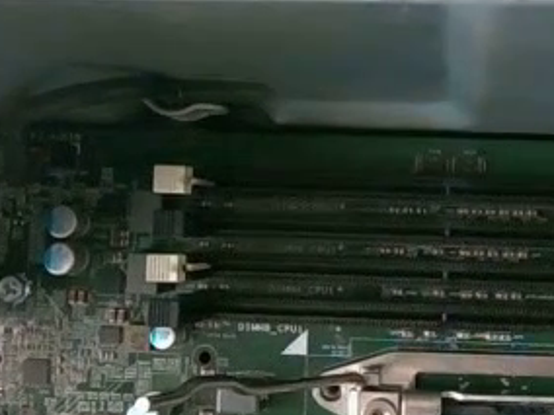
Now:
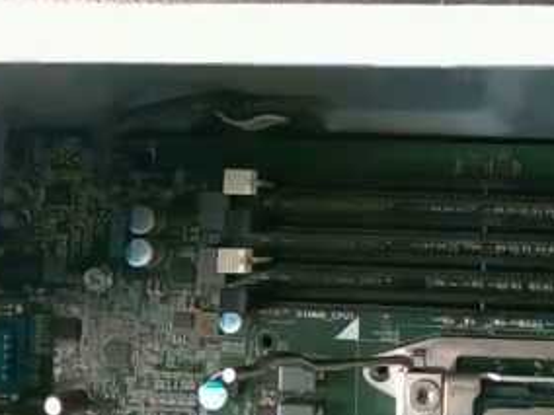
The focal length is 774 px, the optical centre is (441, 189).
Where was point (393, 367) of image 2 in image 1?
[345, 386]
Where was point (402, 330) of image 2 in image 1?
[356, 344]
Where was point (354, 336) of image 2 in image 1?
[302, 351]
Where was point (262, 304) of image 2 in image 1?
[199, 317]
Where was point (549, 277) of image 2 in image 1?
[517, 285]
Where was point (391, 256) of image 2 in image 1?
[343, 262]
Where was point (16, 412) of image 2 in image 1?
out of view
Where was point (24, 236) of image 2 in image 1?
out of view
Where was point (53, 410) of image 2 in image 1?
out of view
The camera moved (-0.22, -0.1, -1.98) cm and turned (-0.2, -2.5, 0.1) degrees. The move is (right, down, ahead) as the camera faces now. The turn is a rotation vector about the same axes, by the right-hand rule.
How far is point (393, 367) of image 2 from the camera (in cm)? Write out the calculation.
Match in image 1: (345, 386)
Lens distortion: small
Corrected for the turn = (345, 386) rotated by (0.2, 2.5, -0.1) degrees = (380, 382)
Shift in y = 382 - 367 = 15 px
Pixels from centre = 382 - 189 = 193 px
Depth = (focal length * move down - pixels from centre * move ahead) / shift = (774 * (-0.1) - 193 * (-1.98)) / 15 = (-77.4 - (-382.14)) / 15 = 304.74 / 15 = 20.3 cm
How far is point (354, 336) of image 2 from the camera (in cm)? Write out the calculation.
Match in image 1: (302, 351)
Lens distortion: small
Corrected for the turn = (302, 351) rotated by (0.2, 2.5, -0.1) degrees = (337, 347)
Shift in x = 337 - 354 = -17 px
Pixels from centre = 337 - 441 = -104 px
Depth = (focal length * move right - pixels from centre * move ahead) / shift = (774 * (-0.22) - (-104) * (-1.98)) / (-17) = (-170.28 - 205.92) / (-17) = -376.2 / (-17) = 22.1 cm
